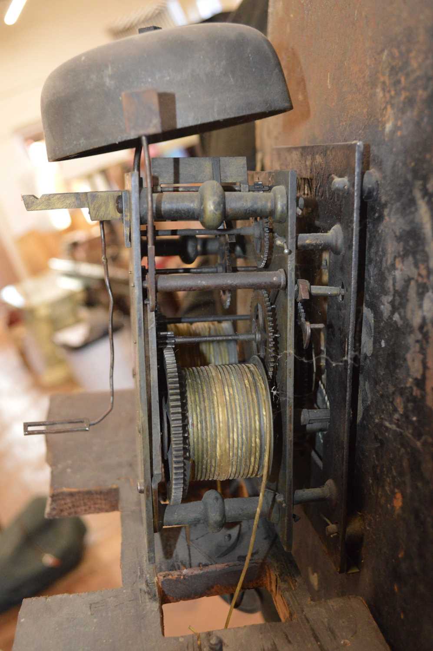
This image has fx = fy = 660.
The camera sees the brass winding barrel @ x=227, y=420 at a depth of 252 mm.
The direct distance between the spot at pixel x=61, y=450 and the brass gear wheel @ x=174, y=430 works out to 144 mm.
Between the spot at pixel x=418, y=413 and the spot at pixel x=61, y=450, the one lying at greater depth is the spot at pixel x=61, y=450.
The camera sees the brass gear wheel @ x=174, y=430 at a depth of 240 mm.
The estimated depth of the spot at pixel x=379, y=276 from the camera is 232 mm.
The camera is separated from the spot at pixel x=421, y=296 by 210 mm.
